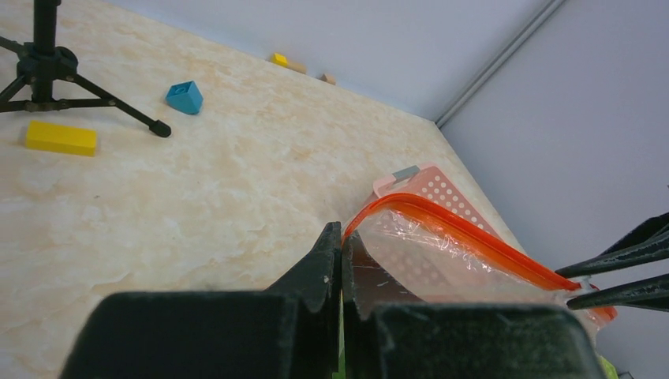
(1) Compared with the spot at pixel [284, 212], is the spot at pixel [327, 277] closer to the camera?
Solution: yes
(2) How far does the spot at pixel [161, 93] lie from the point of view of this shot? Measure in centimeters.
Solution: Around 44.3 cm.
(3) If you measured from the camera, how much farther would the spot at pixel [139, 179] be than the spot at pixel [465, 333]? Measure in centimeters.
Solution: The spot at pixel [139, 179] is farther by 31.4 cm.
